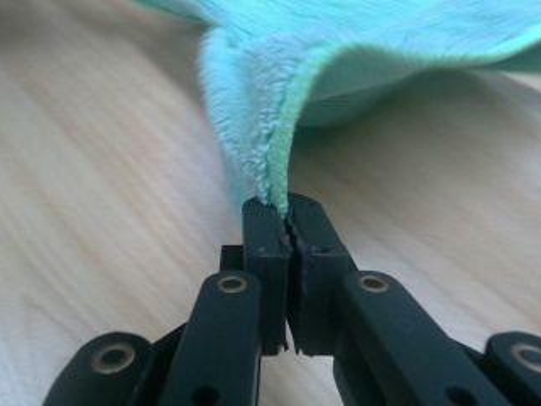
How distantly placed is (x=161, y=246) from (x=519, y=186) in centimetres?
15.8

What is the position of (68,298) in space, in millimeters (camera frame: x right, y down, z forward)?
(-83, 39, 145)

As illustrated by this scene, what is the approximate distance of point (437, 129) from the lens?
7.15 inches

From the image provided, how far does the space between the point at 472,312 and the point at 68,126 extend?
20.5cm

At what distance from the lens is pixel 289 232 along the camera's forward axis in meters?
0.092

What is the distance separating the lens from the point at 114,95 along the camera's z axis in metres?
0.197

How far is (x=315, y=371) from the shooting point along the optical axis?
5.22 inches

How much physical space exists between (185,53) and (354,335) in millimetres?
194

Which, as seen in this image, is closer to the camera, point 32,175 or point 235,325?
point 235,325

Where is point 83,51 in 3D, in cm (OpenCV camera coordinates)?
(-11.3, -9.2, 21.4)

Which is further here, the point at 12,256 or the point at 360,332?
the point at 12,256

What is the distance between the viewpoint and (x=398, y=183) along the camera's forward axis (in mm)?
168

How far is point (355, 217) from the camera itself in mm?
160

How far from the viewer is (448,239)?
0.156 m

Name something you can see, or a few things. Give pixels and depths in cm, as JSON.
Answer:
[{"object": "cloth", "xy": [269, 93], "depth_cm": 13.3}]

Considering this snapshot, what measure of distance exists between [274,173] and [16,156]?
0.489ft

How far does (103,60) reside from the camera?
0.211 metres

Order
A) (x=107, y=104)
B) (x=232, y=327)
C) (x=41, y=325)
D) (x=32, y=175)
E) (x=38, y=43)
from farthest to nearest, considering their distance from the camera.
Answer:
(x=38, y=43), (x=107, y=104), (x=32, y=175), (x=41, y=325), (x=232, y=327)
